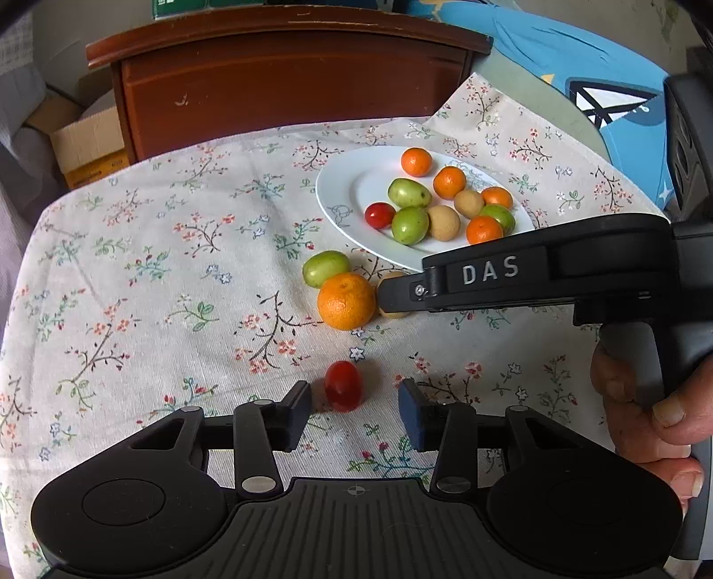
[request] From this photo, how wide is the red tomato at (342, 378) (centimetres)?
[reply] About 1.9 centimetres
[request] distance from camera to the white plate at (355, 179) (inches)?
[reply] About 11.8 inches
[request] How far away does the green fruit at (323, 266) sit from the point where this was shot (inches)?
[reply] About 8.2 inches
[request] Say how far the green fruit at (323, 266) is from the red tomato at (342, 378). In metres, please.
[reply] About 0.078 metres
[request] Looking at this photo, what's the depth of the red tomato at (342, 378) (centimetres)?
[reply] About 16.4 centimetres
